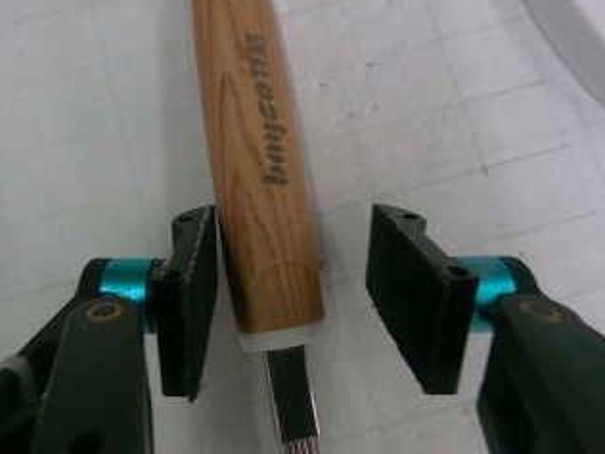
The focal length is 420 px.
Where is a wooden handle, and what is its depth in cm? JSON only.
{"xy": [268, 246], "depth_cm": 8.9}
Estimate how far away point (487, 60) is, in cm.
11.7
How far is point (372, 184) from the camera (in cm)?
11.5
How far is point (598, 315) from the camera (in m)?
0.110
